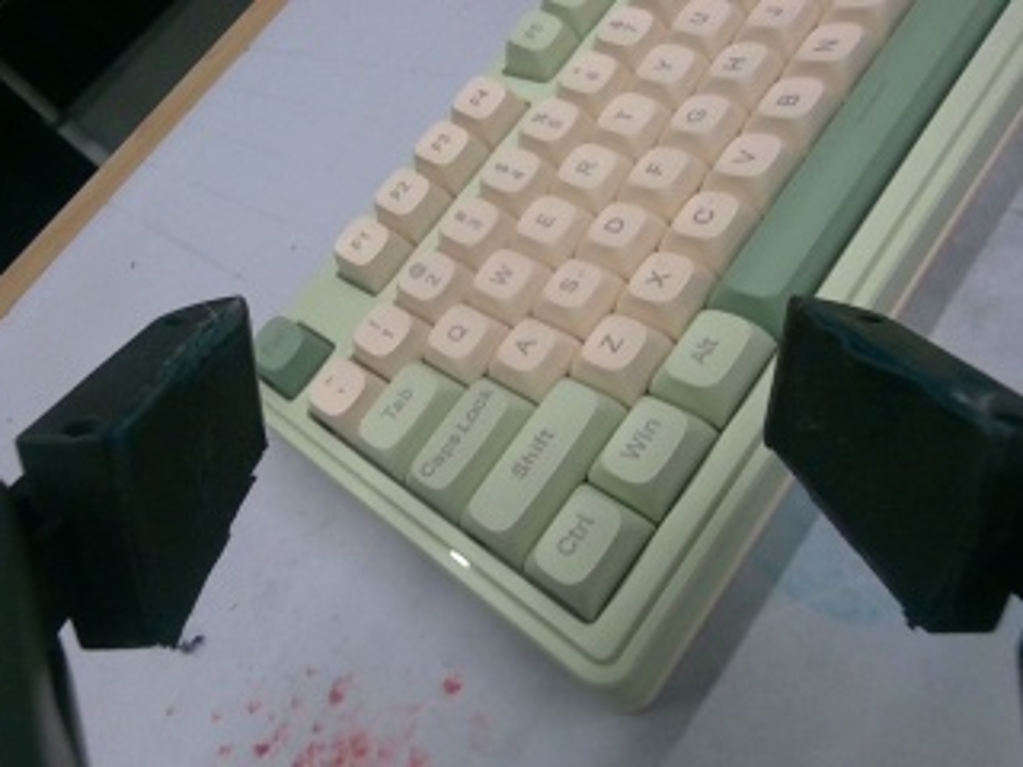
(1) If this photo were mirrored by mistake, on which side of the Ctrl key located at <586, 551> would the green space bar located at <810, 222> appear, left or right?
Solution: left
(2) Sweeping your eyes across this photo in one direction, from which side, right or left, should you start so that the Ctrl key located at <586, 551> is seen before the green space bar located at <810, 222>?
Solution: left
(3) When a scanner sweeps this picture from top to bottom, does it reach the green space bar located at <810, 222> later than the Ctrl key located at <586, 551>?
Solution: no
